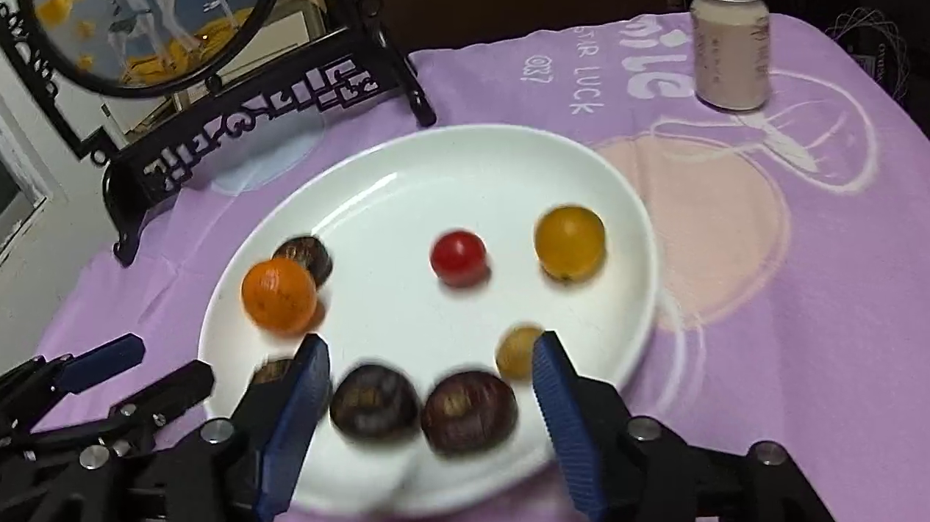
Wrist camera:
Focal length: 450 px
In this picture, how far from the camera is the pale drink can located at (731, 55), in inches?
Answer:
10.0
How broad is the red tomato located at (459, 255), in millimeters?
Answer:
30
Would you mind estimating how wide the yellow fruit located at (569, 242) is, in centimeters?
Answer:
3.6
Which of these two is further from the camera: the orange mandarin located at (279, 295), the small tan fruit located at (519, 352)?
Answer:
orange mandarin
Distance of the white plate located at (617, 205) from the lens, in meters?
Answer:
0.223
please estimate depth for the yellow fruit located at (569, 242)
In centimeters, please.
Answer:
20.7
